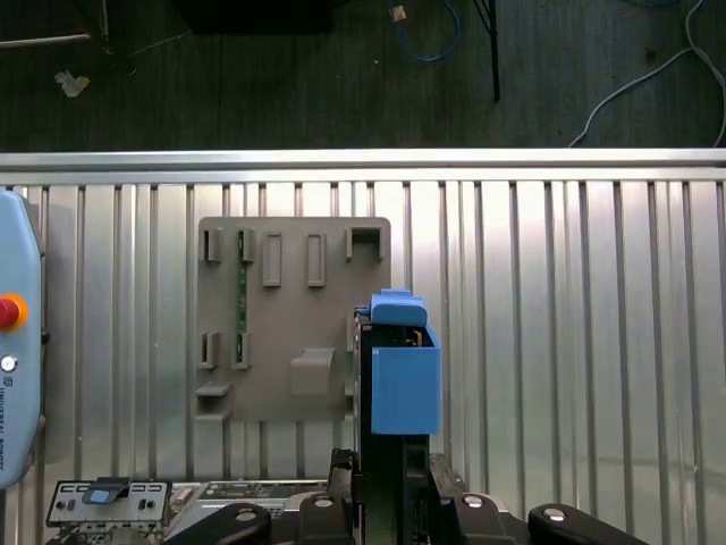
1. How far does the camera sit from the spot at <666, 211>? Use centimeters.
50.1 centimetres
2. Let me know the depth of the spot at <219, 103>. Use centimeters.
130.7 centimetres
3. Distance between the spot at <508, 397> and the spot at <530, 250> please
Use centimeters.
16.4 centimetres
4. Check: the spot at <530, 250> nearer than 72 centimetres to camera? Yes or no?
Yes
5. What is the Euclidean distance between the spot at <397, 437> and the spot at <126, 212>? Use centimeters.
45.7 centimetres
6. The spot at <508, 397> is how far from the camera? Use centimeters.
48.9 centimetres
